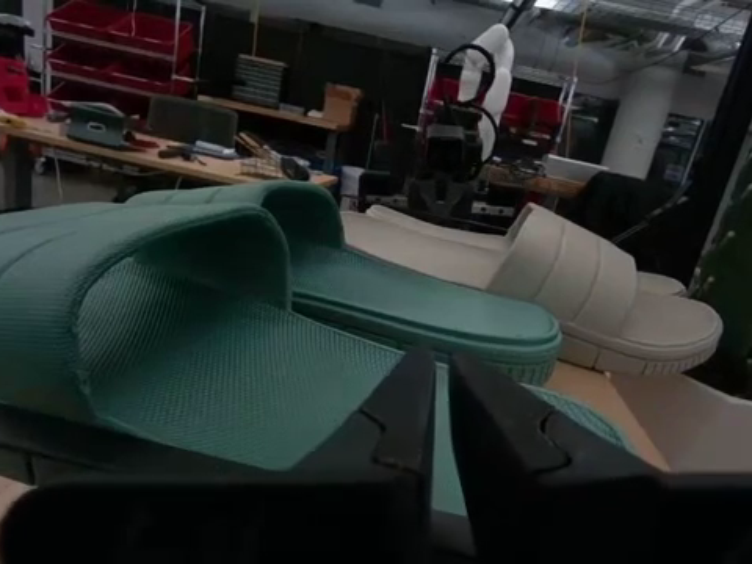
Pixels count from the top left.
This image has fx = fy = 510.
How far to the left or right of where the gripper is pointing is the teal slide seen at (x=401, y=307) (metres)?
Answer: 0.007 metres to the left
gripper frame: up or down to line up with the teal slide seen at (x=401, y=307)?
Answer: down
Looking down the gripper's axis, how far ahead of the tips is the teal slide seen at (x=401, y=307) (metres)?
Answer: roughly 0.127 metres
